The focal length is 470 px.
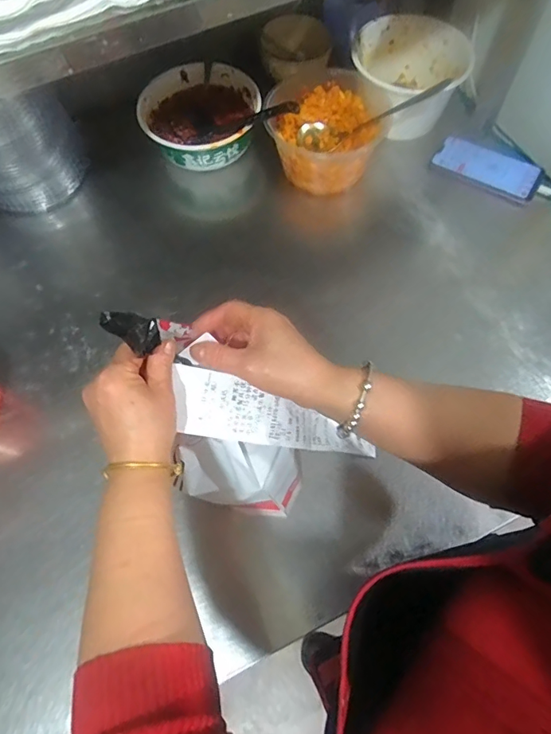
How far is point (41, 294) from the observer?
2.068 feet

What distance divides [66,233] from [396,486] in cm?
57.9

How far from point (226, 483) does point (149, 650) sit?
22.0 centimetres

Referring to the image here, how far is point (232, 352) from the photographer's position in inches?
14.81

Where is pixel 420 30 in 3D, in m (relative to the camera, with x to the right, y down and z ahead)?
(0.218, -0.506, 0.704)

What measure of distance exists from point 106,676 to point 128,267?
528 mm

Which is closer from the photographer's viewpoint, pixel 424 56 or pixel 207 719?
pixel 207 719

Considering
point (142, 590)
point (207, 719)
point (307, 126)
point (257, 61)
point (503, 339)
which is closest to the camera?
point (207, 719)

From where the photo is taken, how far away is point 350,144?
2.173 ft

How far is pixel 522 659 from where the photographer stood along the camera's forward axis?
0.20m

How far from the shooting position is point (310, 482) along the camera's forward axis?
523 millimetres

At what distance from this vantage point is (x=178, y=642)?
0.882 ft

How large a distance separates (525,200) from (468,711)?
67.0 cm

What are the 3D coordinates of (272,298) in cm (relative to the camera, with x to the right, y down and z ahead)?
(-0.4, -9.3, 63.2)

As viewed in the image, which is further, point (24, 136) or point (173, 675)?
point (24, 136)

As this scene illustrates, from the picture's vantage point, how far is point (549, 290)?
627 mm

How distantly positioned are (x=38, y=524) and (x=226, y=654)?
25.0 cm

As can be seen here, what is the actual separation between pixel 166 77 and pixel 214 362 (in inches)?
21.23

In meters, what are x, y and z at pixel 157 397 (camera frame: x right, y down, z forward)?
(-0.088, 0.023, 0.349)

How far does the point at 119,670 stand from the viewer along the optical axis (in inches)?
9.72

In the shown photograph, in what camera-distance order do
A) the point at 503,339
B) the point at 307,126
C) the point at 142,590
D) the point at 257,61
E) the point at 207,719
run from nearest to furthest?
the point at 207,719, the point at 142,590, the point at 503,339, the point at 307,126, the point at 257,61

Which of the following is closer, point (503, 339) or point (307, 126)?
point (503, 339)

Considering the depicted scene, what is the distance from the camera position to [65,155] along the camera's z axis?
686 mm
